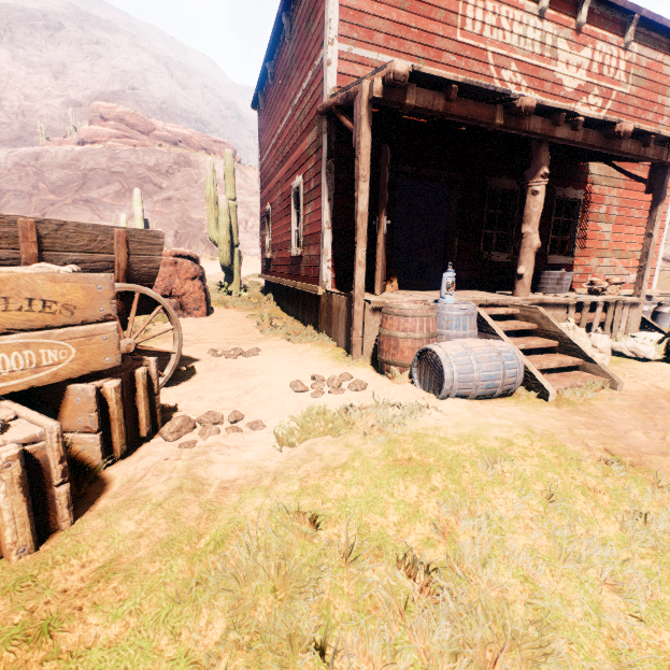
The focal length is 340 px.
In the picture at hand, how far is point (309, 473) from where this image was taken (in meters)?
2.11

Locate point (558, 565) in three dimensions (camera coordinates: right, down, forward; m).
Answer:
(1.06, 1.09, 1.62)

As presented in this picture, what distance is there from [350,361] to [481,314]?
1.89 meters

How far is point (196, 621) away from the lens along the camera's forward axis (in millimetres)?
1287

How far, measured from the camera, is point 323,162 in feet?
20.1

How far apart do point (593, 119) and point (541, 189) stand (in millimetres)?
1143

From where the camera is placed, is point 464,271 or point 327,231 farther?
point 464,271

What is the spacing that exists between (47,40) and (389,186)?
334 feet

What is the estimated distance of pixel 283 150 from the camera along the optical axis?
9165 millimetres

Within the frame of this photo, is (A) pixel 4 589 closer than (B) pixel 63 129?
Yes

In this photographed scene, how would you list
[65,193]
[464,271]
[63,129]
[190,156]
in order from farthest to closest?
[63,129] → [190,156] → [65,193] → [464,271]

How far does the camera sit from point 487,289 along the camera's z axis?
7.82 metres

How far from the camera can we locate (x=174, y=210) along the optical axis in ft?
102

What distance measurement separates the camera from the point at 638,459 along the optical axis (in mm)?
2550

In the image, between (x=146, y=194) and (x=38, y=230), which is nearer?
(x=38, y=230)

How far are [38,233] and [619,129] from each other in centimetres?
744

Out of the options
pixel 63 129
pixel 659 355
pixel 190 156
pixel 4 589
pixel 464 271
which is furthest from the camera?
pixel 63 129

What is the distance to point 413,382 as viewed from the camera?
3.91m

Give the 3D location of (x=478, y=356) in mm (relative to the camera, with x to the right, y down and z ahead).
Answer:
(1461, 220, 3499)

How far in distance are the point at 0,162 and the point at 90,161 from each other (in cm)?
1037

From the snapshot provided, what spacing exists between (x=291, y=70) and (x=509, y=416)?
880cm

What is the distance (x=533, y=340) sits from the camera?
4.87m

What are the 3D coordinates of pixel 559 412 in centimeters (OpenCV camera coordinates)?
(227, 78, 345)
